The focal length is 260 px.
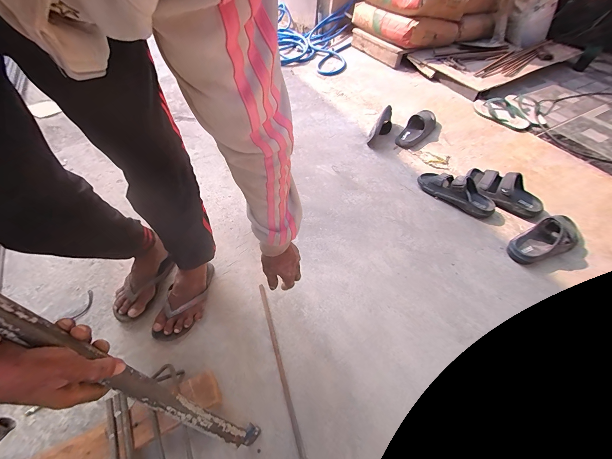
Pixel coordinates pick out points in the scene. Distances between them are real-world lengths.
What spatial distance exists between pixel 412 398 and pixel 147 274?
0.720m

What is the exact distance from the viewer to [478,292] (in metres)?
0.745

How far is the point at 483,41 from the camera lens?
57.30 inches

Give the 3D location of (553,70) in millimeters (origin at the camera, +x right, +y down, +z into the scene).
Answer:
(1426, -916, 1489)

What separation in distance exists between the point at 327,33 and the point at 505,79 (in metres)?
1.238

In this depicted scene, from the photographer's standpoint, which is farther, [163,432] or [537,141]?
[537,141]

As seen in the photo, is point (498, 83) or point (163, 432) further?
point (498, 83)

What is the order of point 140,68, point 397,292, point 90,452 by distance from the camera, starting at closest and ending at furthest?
point 140,68 → point 90,452 → point 397,292

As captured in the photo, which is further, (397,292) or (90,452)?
(397,292)

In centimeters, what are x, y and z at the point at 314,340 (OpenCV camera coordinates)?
(2.2, 28.7, 66.9)

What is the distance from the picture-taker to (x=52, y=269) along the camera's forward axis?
775 millimetres

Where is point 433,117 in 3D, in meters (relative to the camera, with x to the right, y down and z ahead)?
(0.595, -0.520, 1.202)

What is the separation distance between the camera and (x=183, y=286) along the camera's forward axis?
695 mm

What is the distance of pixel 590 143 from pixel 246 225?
151.2cm

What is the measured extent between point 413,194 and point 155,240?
0.899 m

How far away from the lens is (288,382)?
606 mm

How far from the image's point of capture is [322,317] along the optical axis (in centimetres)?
70.5

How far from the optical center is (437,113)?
129.9cm

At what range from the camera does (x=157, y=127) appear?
45.2 centimetres

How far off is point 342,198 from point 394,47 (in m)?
1.073

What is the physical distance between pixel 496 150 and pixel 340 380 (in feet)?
3.694

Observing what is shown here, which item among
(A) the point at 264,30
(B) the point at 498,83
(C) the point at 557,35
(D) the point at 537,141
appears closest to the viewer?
(A) the point at 264,30

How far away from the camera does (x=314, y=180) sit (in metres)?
1.048
